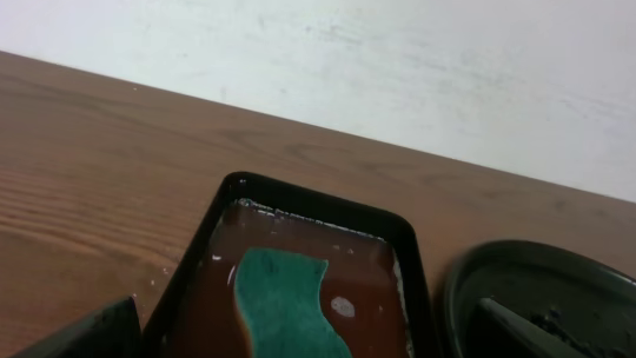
between the spot at pixel [373, 254] and the spot at pixel [114, 22] which is further from camera
spot at pixel [114, 22]

between the spot at pixel [192, 322] and the spot at pixel [226, 91] which is further from camera
spot at pixel [226, 91]

between the spot at pixel [488, 83] and the spot at pixel [91, 260] which is further from camera
spot at pixel [488, 83]

